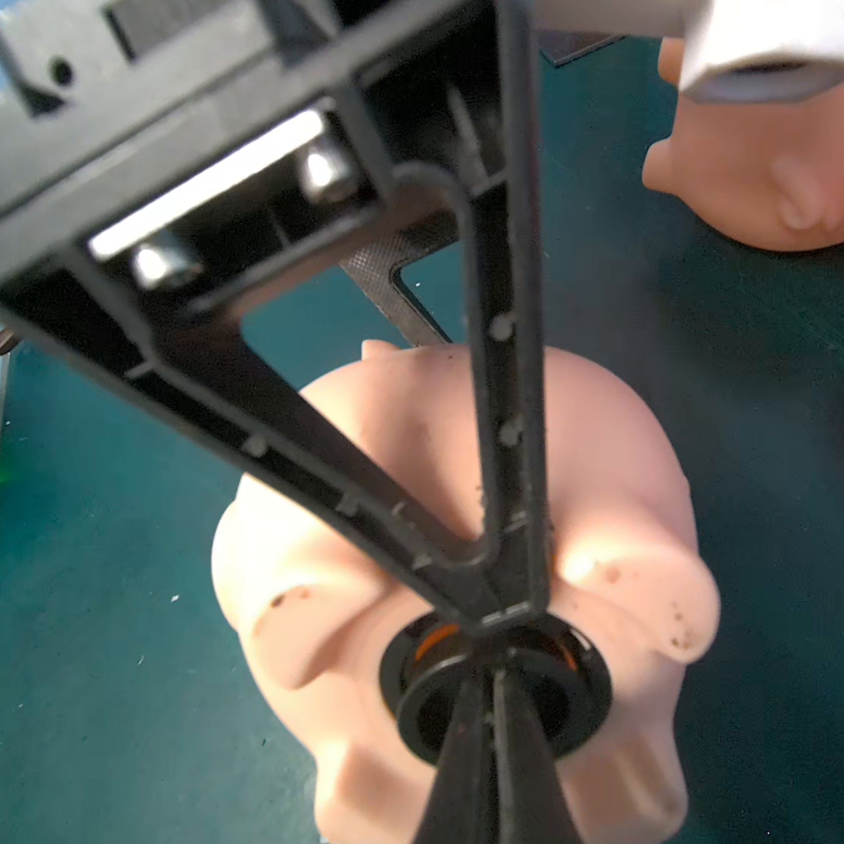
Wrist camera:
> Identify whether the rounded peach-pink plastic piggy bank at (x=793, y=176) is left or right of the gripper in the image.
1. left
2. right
2. right
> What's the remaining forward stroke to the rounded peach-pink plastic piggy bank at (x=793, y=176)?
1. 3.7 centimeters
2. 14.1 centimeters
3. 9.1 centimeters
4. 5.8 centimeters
2. 14.1 centimeters
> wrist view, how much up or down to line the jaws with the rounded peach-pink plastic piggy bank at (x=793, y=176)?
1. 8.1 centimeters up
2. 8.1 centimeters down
1. 8.1 centimeters up
